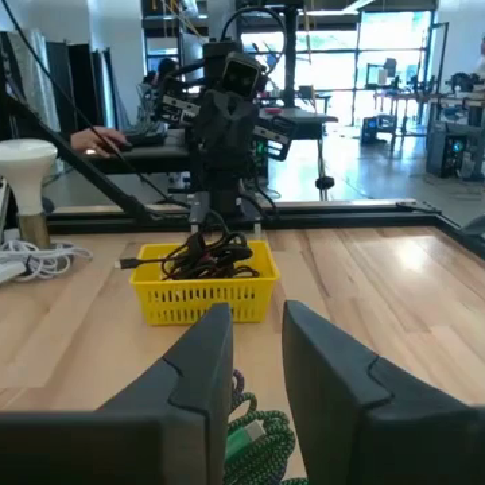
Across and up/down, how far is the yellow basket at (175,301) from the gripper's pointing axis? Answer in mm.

left: 55mm / down: 156mm

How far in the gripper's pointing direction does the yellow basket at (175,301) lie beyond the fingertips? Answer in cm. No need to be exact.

31cm

